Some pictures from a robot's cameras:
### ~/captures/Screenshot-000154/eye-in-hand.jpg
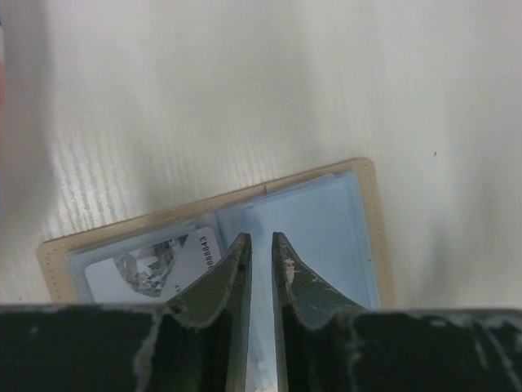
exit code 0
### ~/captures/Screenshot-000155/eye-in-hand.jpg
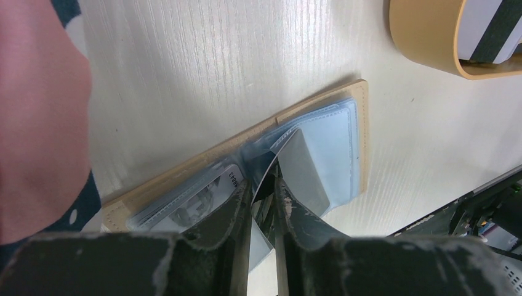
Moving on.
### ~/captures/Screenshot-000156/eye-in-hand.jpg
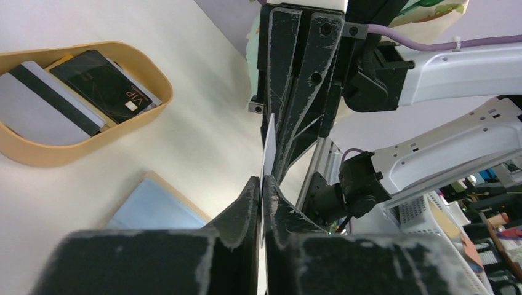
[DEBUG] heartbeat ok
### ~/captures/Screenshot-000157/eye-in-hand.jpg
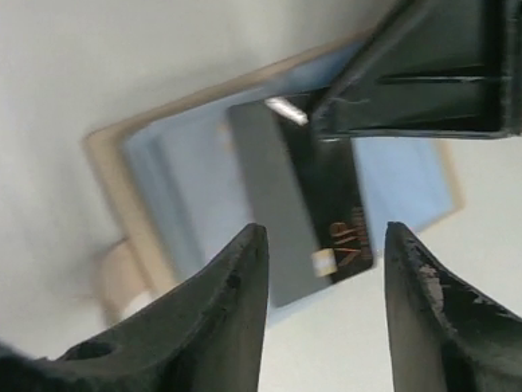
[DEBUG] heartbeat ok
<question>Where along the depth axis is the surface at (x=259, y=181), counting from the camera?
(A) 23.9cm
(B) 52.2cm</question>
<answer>(A)</answer>
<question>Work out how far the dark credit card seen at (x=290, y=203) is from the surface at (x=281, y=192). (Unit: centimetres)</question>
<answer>0.6cm.</answer>
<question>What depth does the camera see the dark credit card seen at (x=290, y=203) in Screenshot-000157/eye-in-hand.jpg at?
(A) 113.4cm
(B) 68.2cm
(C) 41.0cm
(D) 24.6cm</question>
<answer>(D)</answer>
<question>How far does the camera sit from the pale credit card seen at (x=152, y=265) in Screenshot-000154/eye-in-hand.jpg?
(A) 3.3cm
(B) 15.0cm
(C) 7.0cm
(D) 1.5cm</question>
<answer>(B)</answer>
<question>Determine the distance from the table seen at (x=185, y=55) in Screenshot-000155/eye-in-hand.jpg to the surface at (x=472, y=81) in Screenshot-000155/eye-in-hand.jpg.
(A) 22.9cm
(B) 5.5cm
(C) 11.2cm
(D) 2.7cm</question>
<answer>(A)</answer>
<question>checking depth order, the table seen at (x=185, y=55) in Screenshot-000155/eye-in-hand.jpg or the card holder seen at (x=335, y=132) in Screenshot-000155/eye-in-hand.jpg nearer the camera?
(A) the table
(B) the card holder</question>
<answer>(A)</answer>
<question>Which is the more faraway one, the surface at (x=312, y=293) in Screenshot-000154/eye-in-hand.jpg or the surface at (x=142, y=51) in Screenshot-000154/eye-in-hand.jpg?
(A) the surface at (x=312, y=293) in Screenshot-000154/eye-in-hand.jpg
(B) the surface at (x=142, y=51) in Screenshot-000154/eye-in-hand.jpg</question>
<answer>(B)</answer>
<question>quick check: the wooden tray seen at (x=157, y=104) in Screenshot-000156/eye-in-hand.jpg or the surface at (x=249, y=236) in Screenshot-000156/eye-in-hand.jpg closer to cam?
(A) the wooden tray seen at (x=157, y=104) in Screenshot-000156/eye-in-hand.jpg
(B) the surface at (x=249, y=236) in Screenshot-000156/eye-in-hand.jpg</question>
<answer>(B)</answer>
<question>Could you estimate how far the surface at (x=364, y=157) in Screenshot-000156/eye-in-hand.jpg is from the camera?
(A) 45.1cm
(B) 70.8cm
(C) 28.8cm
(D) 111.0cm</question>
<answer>(A)</answer>
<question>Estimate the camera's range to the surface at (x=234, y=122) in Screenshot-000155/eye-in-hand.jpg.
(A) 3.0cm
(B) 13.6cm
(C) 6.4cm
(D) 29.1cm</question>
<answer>(B)</answer>
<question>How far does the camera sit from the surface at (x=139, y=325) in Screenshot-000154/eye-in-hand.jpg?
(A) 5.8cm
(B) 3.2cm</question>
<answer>(B)</answer>
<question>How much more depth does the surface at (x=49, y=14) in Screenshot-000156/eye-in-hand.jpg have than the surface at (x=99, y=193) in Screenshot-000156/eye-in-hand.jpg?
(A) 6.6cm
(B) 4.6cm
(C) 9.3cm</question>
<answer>(A)</answer>
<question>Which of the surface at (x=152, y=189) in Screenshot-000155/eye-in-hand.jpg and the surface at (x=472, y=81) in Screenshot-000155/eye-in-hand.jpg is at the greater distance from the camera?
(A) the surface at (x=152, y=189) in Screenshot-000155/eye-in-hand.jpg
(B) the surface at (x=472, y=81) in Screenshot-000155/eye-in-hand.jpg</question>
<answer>(B)</answer>
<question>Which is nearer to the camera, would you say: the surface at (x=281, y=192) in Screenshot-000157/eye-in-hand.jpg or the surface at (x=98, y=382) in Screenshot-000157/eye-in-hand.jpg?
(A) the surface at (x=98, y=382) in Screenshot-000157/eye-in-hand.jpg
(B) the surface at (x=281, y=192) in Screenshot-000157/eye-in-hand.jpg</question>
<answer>(A)</answer>
